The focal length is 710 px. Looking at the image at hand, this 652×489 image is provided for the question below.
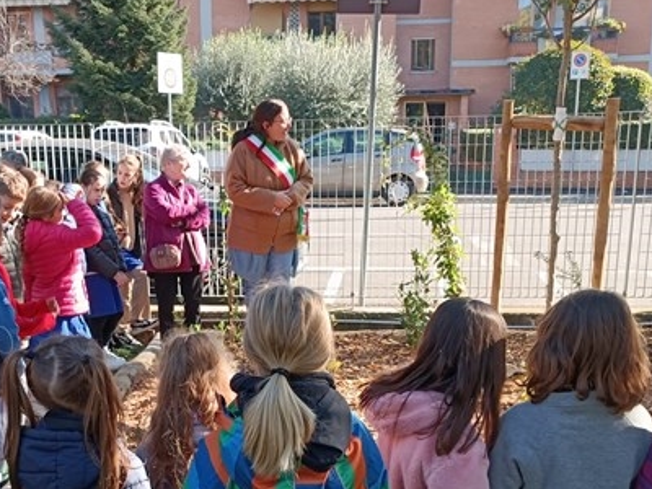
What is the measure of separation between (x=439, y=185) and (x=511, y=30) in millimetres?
25810

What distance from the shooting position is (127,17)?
21.8 m

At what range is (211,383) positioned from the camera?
2.28 m

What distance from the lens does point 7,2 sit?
28.9 metres

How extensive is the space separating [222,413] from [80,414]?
46cm

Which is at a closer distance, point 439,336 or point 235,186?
point 439,336

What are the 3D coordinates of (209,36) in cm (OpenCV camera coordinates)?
(-499, -886, 2976)

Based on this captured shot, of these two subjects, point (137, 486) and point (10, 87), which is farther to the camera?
point (10, 87)

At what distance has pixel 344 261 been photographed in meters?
8.87

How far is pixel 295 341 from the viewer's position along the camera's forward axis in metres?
1.83

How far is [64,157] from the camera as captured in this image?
7.39 m

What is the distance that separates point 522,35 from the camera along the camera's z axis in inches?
1126

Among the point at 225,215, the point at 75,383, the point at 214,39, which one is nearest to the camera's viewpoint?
the point at 75,383

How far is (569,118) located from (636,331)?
3023 mm

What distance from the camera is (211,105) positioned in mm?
23359

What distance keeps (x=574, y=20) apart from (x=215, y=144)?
3.68 meters

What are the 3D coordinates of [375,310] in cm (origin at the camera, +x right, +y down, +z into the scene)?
(42, 58, 638)

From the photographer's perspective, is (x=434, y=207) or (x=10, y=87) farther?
(x=10, y=87)

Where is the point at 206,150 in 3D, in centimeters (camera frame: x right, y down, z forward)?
(-134, -104, 781)

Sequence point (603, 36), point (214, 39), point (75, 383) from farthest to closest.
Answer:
point (603, 36) > point (214, 39) > point (75, 383)

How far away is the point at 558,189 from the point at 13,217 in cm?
362

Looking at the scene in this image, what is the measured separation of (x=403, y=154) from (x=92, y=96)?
16.5m

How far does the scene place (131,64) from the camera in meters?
22.5
